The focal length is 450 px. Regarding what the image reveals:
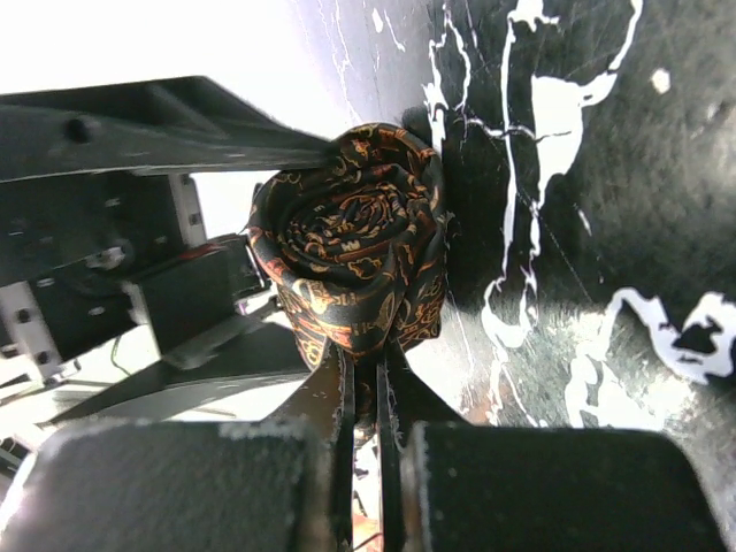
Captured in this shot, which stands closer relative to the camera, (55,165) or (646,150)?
(646,150)

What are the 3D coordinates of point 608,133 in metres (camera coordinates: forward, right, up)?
(0.070, 0.037, 0.023)

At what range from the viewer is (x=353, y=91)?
0.604 feet

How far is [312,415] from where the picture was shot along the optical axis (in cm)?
8.0

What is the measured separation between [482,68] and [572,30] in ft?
0.09

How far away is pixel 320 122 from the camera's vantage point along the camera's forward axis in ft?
0.87

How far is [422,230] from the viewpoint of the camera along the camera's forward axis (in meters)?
0.12

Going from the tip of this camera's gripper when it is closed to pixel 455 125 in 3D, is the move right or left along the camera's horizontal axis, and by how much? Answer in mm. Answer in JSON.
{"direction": "right", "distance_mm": 23}

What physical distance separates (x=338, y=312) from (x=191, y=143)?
0.277ft

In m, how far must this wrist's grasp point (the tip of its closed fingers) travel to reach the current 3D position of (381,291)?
0.05

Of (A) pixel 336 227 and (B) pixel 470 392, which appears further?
(B) pixel 470 392

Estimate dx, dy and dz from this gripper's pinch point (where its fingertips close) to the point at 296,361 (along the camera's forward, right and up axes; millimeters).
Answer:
(53, -33, -17)

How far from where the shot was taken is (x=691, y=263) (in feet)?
0.22

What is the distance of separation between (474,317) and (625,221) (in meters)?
0.09

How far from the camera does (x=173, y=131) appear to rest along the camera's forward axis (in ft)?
0.48

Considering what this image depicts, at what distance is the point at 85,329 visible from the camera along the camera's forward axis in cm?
19.3

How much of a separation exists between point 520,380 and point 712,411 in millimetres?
69

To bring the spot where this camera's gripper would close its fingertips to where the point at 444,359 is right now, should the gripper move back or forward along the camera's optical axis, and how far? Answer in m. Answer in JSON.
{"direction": "forward", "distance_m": 0.068}

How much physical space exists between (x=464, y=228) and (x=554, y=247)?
0.139 feet

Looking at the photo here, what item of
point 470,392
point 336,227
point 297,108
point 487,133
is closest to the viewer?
point 487,133

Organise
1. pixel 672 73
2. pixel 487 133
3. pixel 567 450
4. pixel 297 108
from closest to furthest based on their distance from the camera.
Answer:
pixel 567 450 < pixel 672 73 < pixel 487 133 < pixel 297 108

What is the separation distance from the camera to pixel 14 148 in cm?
12.9

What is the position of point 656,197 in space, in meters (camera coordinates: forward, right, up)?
(0.067, 0.043, 0.013)

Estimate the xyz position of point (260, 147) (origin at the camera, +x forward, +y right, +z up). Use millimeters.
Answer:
(149, -37, 44)

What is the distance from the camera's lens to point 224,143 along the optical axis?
0.15m

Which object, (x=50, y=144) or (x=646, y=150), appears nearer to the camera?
(x=646, y=150)

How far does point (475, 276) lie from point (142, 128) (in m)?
0.12
